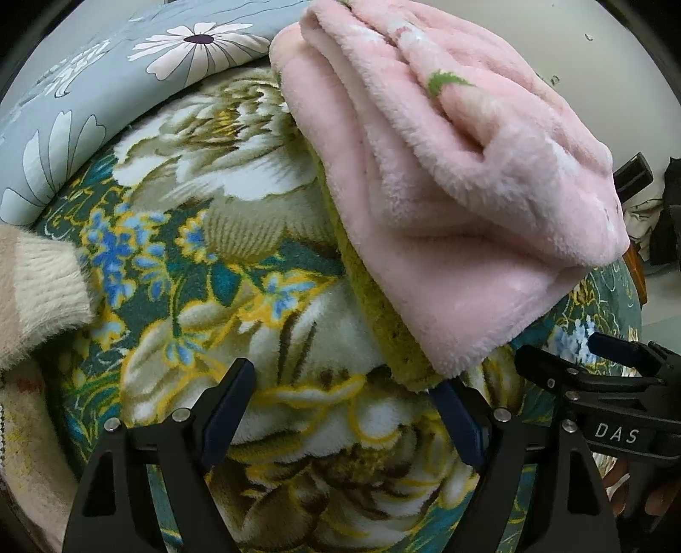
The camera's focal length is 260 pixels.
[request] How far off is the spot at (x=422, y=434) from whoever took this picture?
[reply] 122 millimeters
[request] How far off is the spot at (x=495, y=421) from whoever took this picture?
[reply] 69 millimeters
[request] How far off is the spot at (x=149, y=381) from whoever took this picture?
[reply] 101 millimeters
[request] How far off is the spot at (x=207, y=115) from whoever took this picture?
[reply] 160 millimeters
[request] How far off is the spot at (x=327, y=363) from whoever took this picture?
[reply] 124 millimeters
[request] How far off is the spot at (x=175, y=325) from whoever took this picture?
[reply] 113 millimeters
